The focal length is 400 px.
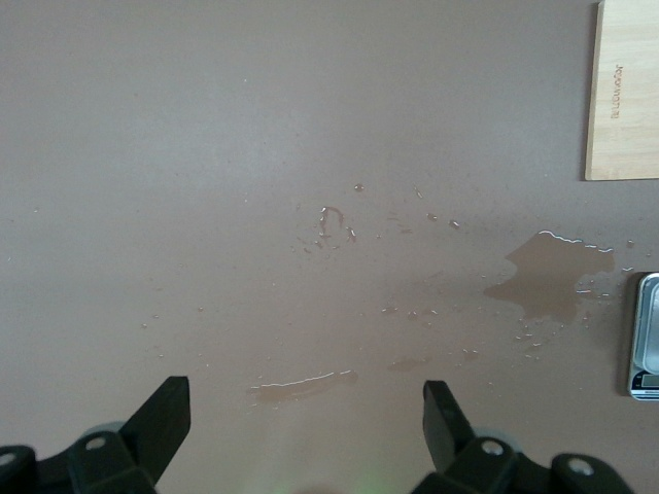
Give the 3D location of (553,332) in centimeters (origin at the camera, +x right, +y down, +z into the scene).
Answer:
(34.7, 12.8, 62.3)

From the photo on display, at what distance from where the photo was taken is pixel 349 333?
25.35 inches

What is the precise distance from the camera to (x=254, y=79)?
1.900 feet

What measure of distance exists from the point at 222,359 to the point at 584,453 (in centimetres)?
62.2

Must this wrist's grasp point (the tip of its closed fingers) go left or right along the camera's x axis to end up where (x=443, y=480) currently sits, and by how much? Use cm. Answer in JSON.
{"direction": "right", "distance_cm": 3.4}

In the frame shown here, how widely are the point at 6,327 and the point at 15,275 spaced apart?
0.098 m

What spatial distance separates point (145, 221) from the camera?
0.629m

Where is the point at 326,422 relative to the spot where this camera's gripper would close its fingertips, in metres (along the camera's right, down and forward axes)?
(0.000, 0.229, 0.512)

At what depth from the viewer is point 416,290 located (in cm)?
62.4

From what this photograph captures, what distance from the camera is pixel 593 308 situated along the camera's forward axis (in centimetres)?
61.2

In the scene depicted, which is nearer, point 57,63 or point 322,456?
point 57,63

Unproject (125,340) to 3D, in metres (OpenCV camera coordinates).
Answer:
(-0.351, 0.150, 0.670)

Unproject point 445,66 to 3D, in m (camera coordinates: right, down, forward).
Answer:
(0.159, -0.262, 0.561)

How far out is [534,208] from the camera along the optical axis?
1.934 ft

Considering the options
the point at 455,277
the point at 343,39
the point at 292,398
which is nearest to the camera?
the point at 343,39

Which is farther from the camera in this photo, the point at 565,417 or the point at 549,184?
the point at 565,417

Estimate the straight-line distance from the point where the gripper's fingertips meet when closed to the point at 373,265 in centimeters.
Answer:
46.4

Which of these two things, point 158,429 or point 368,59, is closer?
point 158,429

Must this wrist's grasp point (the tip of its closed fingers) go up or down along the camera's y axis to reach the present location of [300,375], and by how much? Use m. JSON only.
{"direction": "down", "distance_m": 0.143}

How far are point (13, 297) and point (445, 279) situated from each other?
0.715m

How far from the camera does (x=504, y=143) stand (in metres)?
0.575

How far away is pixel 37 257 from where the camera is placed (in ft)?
2.136

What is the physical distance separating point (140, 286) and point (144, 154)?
0.212 m

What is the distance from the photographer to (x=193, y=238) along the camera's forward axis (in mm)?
630

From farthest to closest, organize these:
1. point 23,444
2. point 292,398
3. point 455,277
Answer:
point 23,444 → point 292,398 → point 455,277

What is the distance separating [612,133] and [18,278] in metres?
0.947

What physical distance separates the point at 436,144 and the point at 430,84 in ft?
0.275
